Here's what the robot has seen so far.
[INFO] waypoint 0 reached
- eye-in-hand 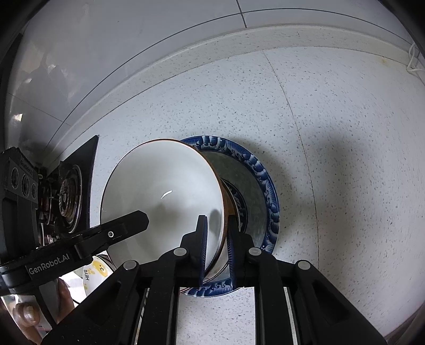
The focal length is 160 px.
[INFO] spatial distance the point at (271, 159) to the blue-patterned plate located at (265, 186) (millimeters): 71
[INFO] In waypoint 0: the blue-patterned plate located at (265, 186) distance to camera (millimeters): 144
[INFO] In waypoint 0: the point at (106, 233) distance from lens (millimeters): 116
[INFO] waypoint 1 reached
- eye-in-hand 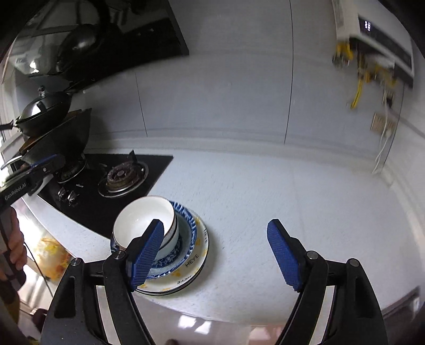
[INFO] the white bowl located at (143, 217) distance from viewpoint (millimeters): 262
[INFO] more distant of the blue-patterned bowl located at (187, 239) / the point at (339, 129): point at (339, 129)
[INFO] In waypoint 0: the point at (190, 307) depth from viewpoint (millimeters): 188
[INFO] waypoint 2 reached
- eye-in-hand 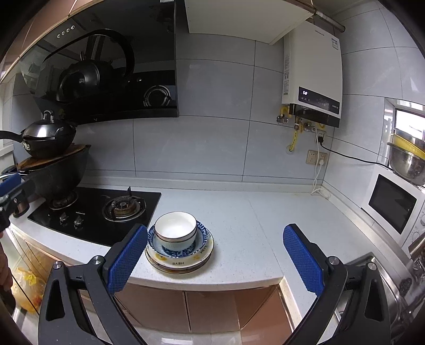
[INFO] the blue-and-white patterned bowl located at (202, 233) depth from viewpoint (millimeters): 449
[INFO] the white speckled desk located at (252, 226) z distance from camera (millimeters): 629
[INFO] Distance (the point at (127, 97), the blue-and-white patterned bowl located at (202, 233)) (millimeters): 666
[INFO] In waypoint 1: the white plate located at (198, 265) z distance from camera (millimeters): 257
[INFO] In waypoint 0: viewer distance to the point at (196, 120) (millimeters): 255
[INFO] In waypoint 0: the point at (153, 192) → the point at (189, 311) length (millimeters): 191
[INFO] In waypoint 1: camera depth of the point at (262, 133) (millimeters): 596
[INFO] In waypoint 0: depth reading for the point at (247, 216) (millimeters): 181
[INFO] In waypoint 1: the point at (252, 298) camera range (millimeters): 240
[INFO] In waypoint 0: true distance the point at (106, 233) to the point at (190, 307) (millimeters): 174
